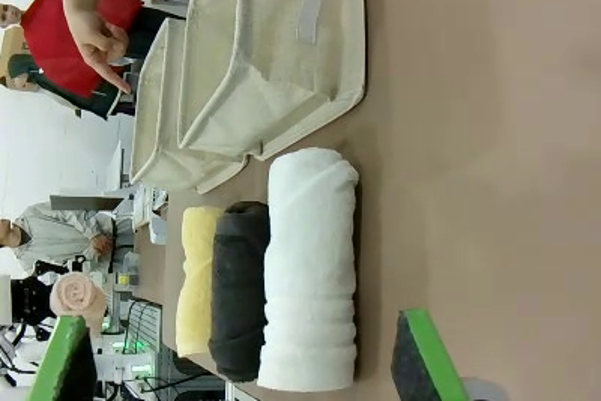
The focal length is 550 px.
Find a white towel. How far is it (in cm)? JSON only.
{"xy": [310, 263], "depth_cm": 44.5}
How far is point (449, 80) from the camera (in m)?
0.39
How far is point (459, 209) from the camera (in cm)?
36.5
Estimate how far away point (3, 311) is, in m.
0.77
